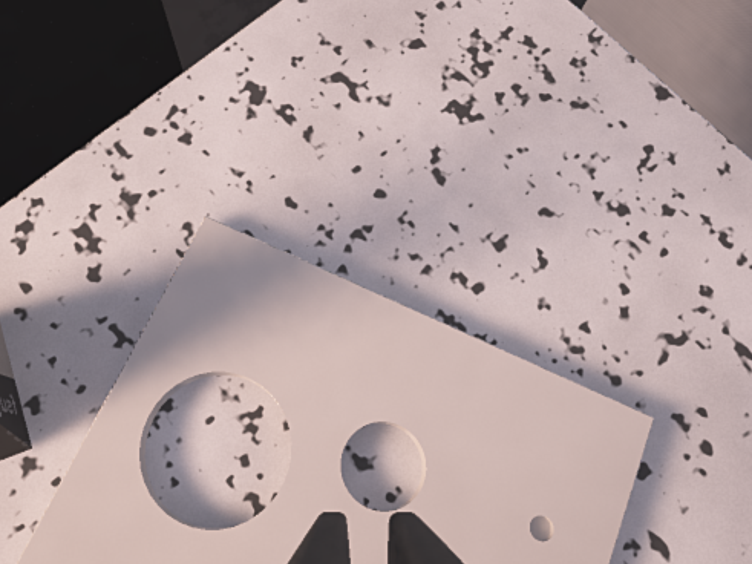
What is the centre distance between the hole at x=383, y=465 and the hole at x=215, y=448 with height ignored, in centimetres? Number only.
5.4

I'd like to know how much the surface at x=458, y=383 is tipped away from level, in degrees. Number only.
0

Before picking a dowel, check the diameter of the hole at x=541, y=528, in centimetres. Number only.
0.8

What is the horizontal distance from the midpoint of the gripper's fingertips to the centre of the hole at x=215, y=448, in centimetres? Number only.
4.7

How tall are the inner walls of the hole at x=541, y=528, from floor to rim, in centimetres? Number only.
0.3

